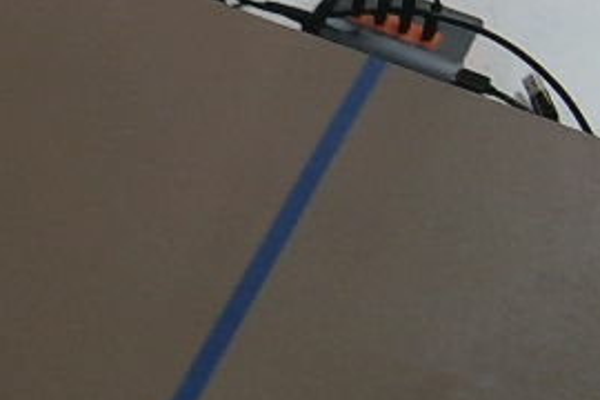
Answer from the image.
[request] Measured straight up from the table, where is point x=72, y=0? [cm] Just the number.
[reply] 0.0
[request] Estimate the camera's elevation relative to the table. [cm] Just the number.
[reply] 42.0
